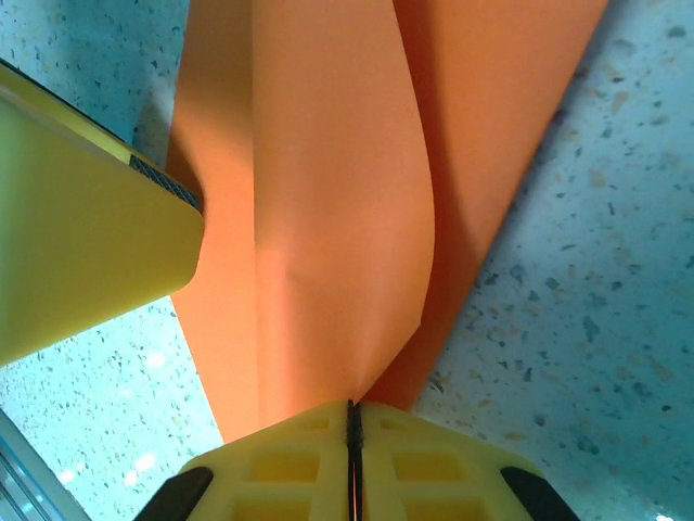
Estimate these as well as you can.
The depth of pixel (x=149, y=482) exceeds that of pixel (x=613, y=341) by 10 centimeters.
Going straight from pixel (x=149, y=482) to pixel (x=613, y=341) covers 18 centimeters.
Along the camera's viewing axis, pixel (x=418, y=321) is 8 centimeters out.
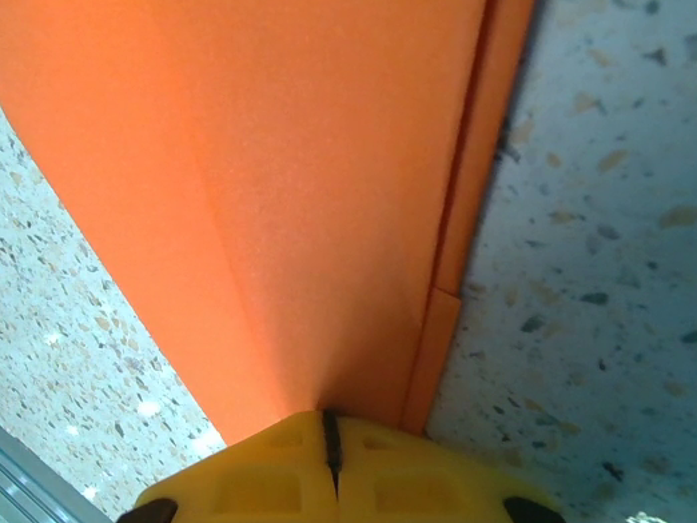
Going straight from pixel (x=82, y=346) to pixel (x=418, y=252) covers 11 centimeters.
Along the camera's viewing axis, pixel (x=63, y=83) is 9 centimeters out.
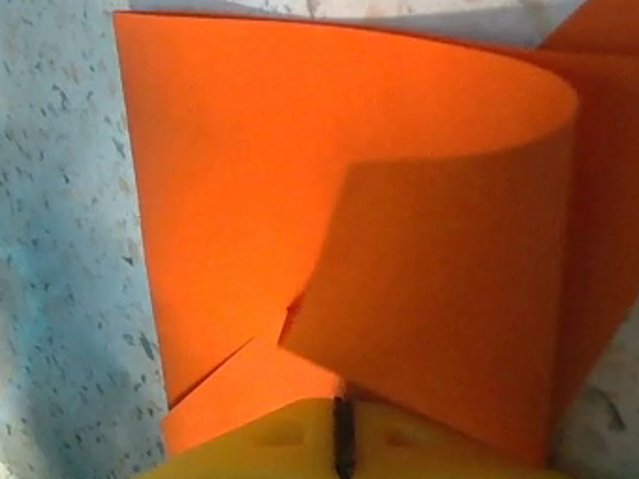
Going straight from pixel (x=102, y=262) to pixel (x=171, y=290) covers 3 centimeters.
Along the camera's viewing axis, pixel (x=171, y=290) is 11 centimeters out.
